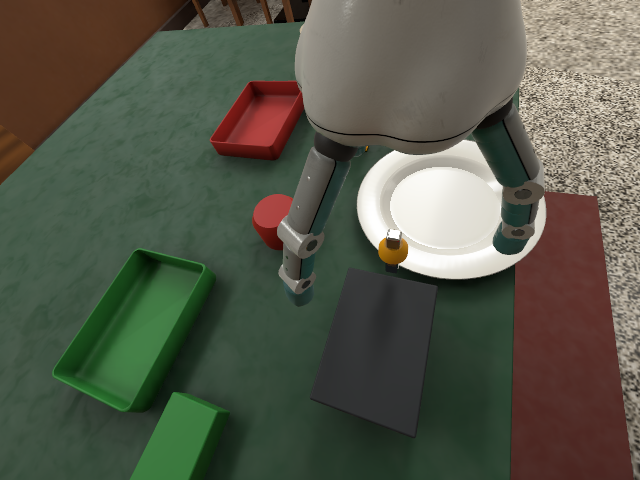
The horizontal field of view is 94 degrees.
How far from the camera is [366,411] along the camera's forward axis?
9.59 inches

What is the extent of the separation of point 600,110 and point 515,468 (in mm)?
1567

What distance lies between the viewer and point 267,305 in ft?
1.256

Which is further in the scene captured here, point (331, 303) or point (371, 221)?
point (371, 221)

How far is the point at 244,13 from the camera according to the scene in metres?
2.770

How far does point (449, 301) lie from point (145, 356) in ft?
1.247

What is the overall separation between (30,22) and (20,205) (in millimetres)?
2192

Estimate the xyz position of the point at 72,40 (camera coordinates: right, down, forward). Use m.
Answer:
(-1.747, -1.408, 2.091)

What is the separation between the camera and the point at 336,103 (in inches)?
4.01

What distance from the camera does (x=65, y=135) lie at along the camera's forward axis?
71.2cm

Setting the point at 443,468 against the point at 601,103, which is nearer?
the point at 443,468

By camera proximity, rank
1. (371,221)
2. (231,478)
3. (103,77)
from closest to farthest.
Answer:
(231,478)
(371,221)
(103,77)

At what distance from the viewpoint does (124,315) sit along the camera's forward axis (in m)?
0.414

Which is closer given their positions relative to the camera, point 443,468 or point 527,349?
point 443,468

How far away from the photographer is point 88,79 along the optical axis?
7.300 feet

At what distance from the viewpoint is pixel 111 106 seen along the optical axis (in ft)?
2.432

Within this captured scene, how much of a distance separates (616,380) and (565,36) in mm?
1875

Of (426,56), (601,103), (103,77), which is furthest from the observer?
(103,77)

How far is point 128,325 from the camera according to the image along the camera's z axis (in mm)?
405

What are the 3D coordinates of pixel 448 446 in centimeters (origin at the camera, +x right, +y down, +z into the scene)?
(11.9, 19.1, 27.5)

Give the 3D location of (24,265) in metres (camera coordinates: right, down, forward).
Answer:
(-0.508, 0.044, 0.509)

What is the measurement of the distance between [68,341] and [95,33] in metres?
2.801

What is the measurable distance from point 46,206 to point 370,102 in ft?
2.418
